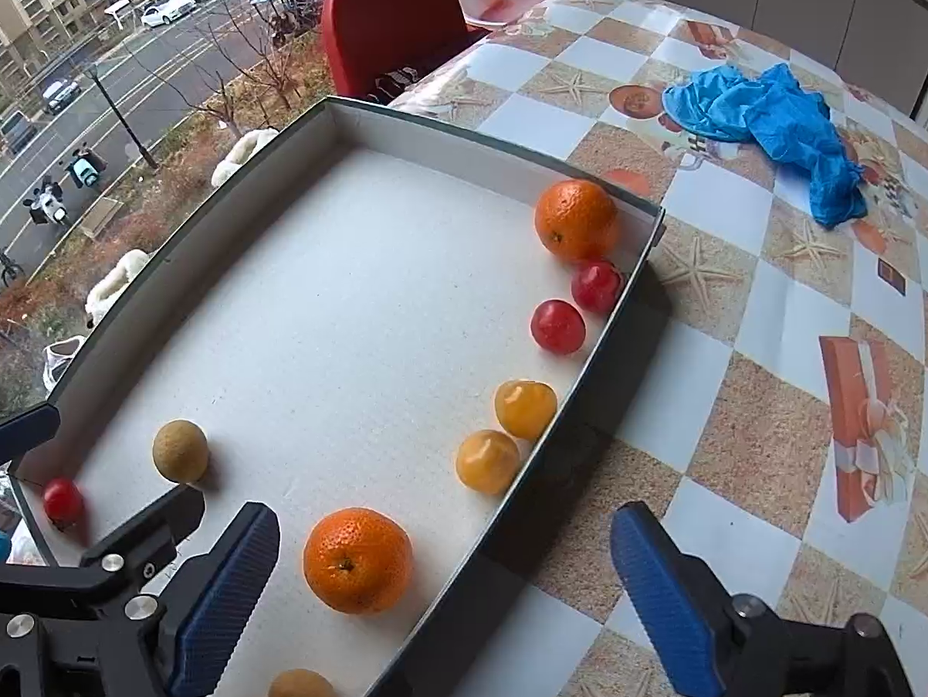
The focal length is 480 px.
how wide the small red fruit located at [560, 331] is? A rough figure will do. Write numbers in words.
Two centimetres
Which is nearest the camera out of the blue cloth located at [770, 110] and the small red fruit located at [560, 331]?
The small red fruit
